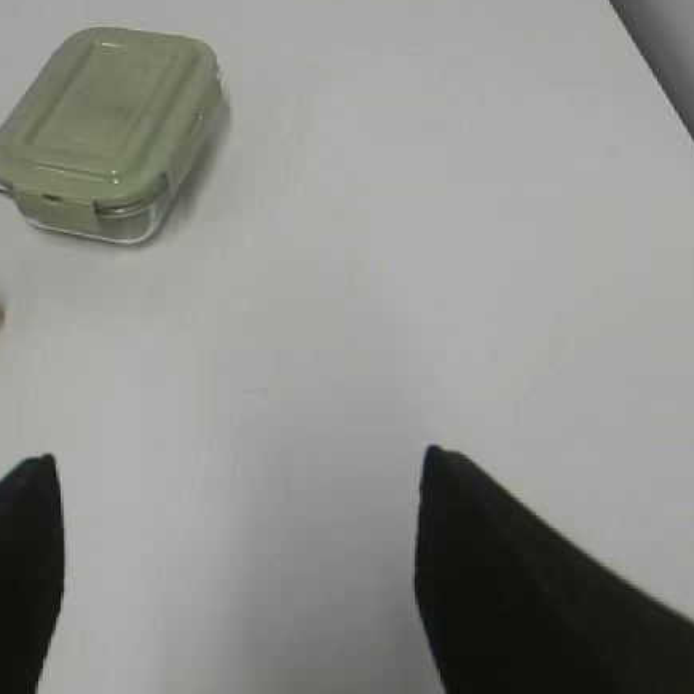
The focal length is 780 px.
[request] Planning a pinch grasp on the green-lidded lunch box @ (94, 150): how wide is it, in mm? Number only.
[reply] 104
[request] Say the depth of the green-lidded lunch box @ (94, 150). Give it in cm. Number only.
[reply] 41.4
